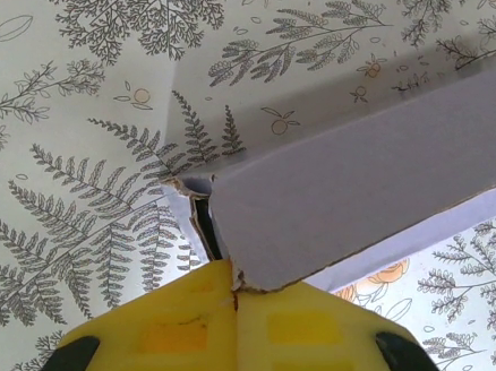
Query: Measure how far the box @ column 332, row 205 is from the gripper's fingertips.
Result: 2.7 cm
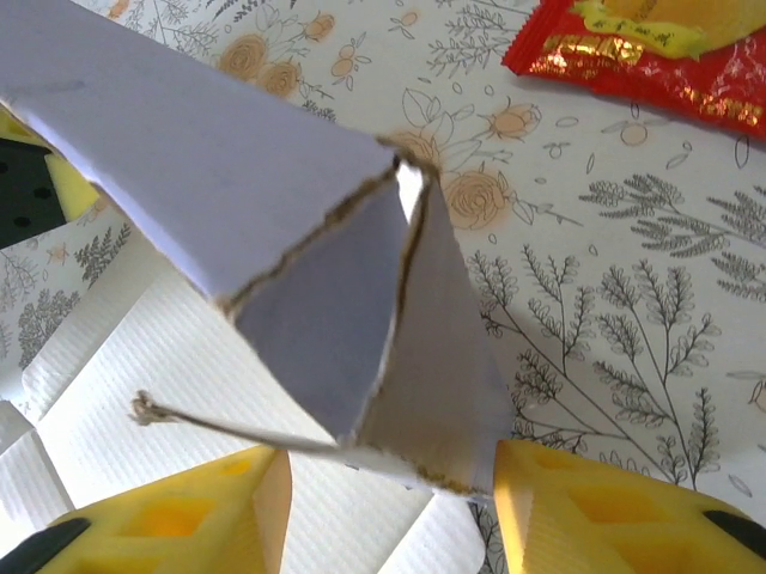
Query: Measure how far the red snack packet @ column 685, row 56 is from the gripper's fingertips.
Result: 16.9 cm
